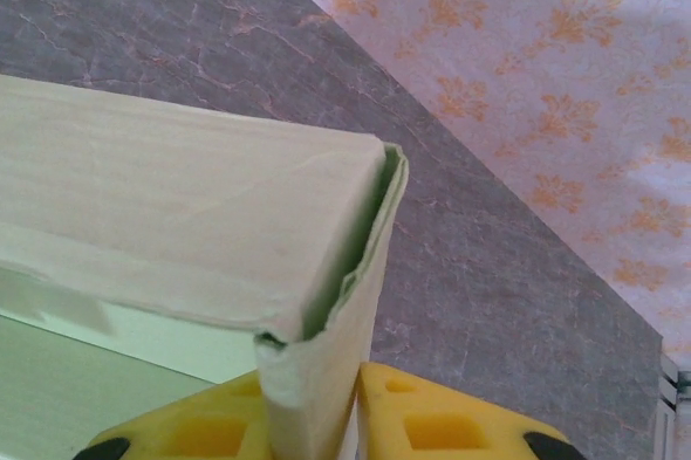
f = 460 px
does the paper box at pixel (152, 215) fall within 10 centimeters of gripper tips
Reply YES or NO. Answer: YES
